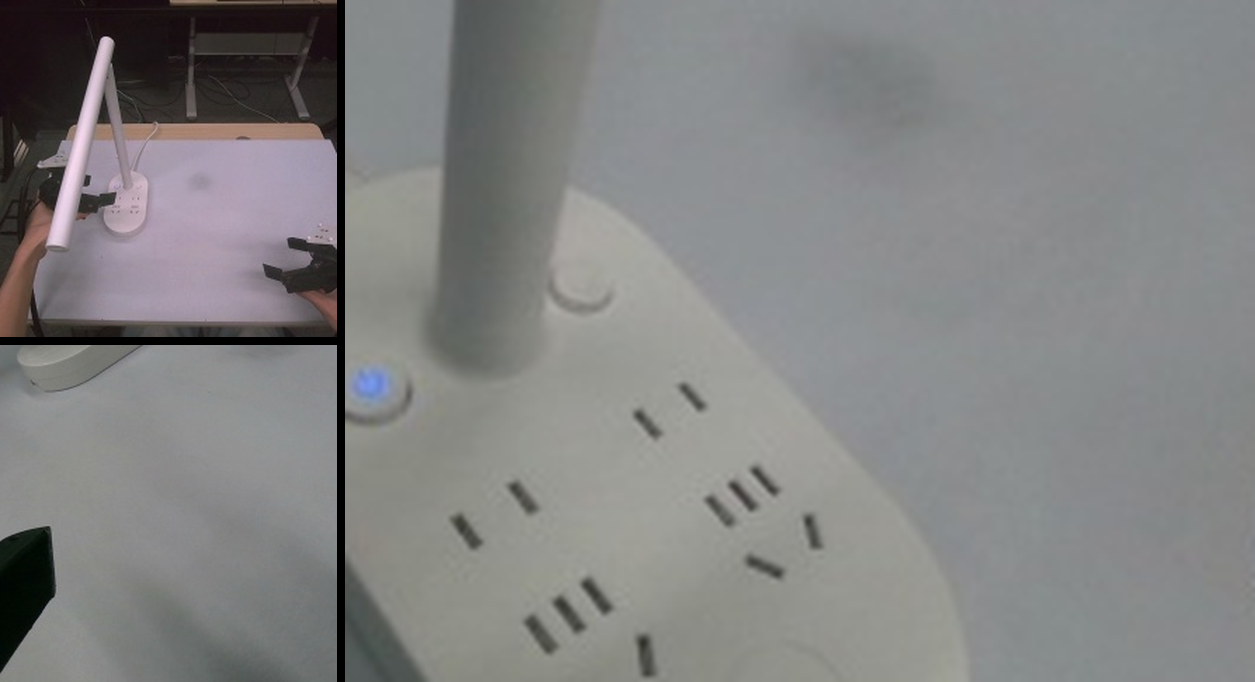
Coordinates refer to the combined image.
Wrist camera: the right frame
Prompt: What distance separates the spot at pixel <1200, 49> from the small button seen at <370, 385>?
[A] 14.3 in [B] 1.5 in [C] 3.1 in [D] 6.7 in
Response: [A] 14.3 in

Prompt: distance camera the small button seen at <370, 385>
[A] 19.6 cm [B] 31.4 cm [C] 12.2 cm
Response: [A] 19.6 cm

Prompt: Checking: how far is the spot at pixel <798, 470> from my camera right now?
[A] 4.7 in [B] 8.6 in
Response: [B] 8.6 in

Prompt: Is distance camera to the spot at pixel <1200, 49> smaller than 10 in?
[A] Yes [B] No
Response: [B] No

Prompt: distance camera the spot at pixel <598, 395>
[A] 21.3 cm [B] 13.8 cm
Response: [A] 21.3 cm

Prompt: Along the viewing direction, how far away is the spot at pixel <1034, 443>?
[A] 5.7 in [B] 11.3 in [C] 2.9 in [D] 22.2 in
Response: [B] 11.3 in

